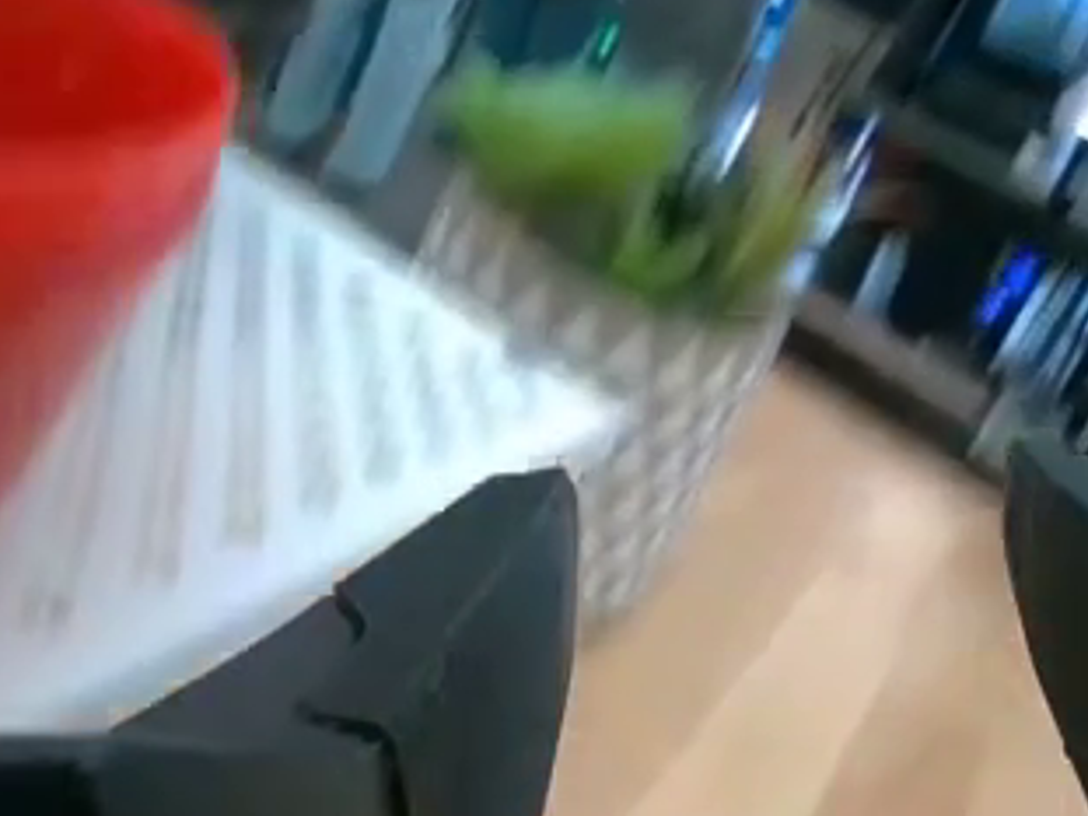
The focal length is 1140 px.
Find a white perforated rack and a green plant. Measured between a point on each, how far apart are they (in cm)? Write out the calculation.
White perforated rack: pixel (306, 397), depth: about 19.7 cm
Green plant: pixel (571, 134), depth: about 38.5 cm
Gap across the image: about 7.6 cm
Depth gap = 38.5 - 19.7 = 18.8 cm
Distance = sqrt(gap across the image^2 + depth gap^2) = sqrt(7.6^2 + 18.8^2) = 20.3 cm
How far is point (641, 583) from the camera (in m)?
0.433
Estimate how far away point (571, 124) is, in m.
0.389
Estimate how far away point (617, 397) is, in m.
0.358
